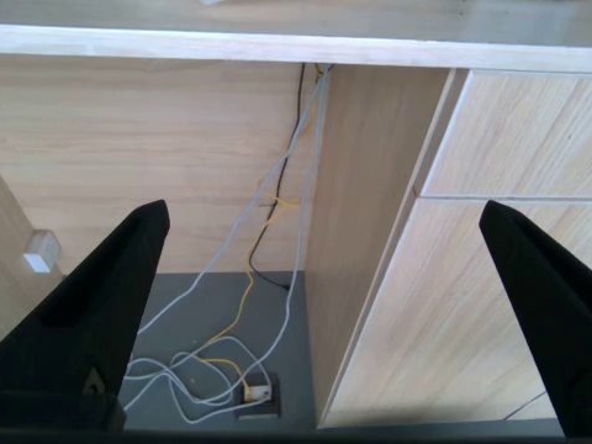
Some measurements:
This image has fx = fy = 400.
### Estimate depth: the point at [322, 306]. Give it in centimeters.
86.5 centimeters

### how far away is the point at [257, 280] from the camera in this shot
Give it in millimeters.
1201 millimeters

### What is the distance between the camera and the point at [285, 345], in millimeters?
1086 millimeters

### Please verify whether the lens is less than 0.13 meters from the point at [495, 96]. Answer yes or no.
No

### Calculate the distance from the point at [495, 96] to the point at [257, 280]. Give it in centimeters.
97.7 centimeters

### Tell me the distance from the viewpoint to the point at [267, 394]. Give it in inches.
39.7 inches

